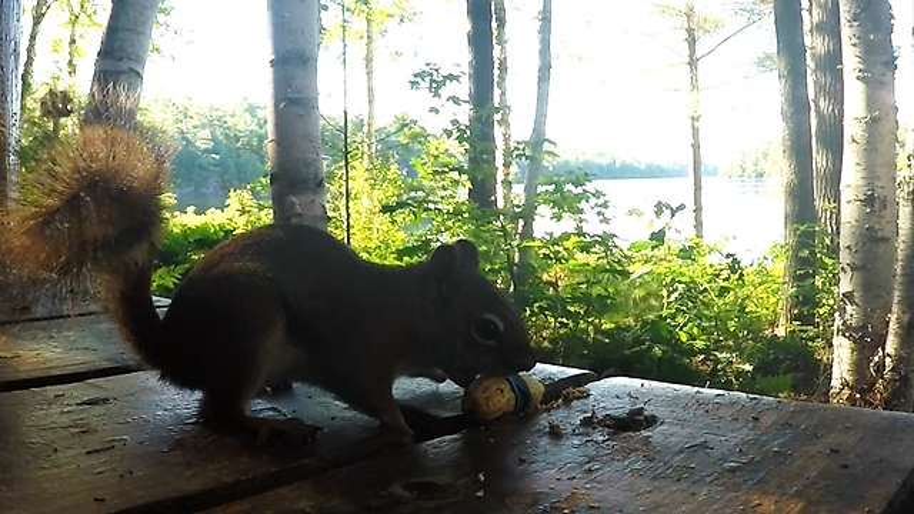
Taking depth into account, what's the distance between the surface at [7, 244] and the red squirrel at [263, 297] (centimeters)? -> 10.8 cm
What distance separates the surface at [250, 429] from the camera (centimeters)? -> 55.6 cm
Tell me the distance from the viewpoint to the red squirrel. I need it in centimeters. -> 56.7 cm
